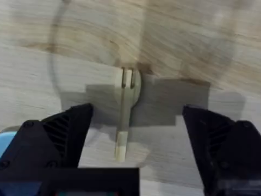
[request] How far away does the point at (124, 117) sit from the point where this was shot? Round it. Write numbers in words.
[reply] twenty-one centimetres
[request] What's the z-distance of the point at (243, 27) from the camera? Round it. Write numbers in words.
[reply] seventeen centimetres
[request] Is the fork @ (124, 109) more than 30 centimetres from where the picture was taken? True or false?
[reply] false
